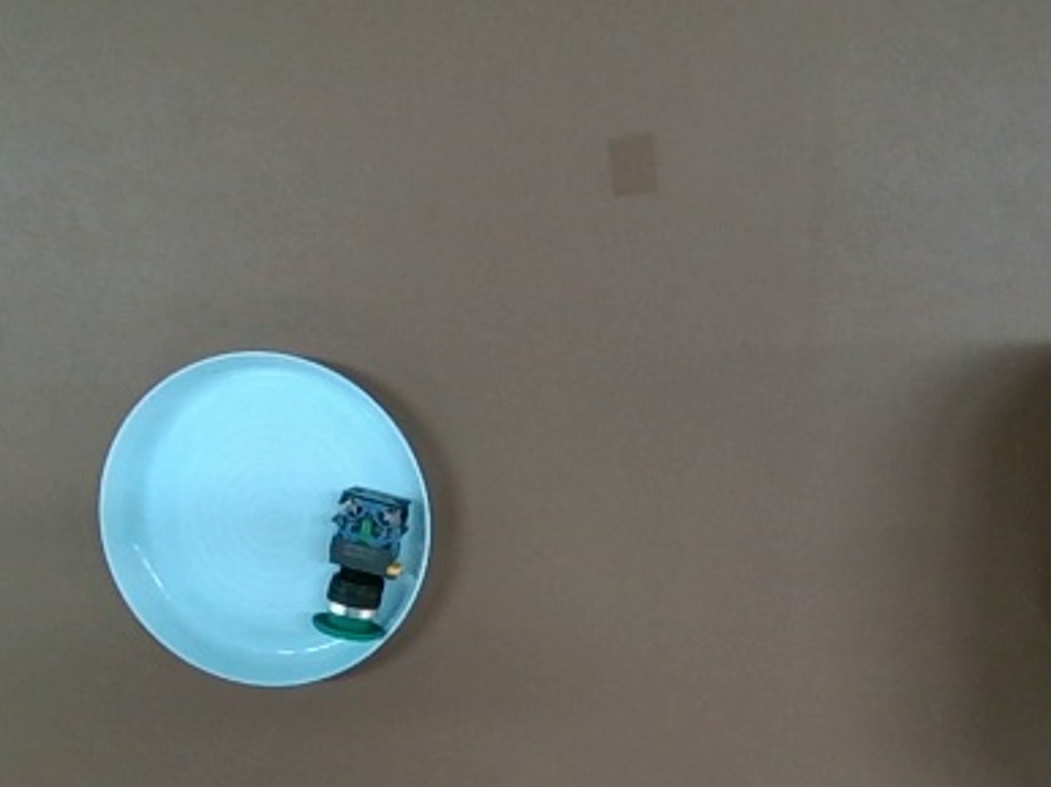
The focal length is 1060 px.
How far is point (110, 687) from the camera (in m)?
0.615
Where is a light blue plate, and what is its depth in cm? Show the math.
Location: (235, 458)
Edges: (264, 352), (264, 684)
Size in the image = 684 - 352 = 332 px
True size ≈ 18.4 cm
Depth = focal length × true size / size in the image = 1060 × 18.4 / 332 = 58.7 cm
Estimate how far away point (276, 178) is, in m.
0.561
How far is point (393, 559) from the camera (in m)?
0.561
